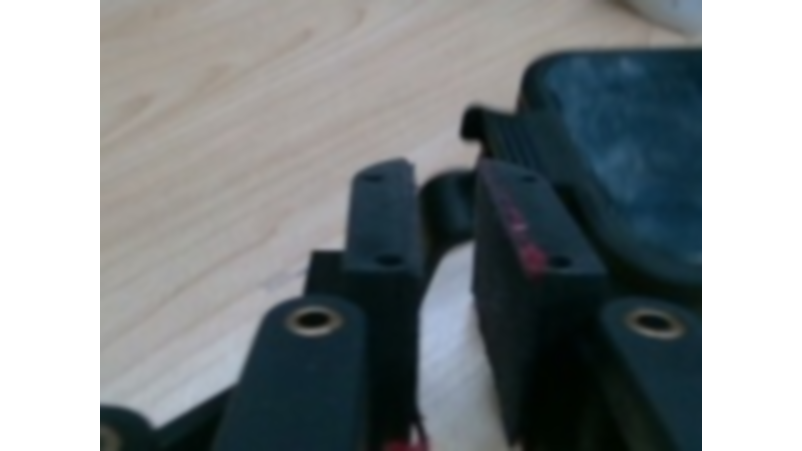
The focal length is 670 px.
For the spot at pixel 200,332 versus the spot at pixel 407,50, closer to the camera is the spot at pixel 200,332.
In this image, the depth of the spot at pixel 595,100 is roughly 15.1 centimetres.
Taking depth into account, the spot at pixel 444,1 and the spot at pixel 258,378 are 31.2 centimetres apart.
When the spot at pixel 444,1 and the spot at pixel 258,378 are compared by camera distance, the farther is the spot at pixel 444,1.
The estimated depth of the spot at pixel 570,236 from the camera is 8.4 centimetres.
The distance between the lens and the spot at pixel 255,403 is 6.1 centimetres.
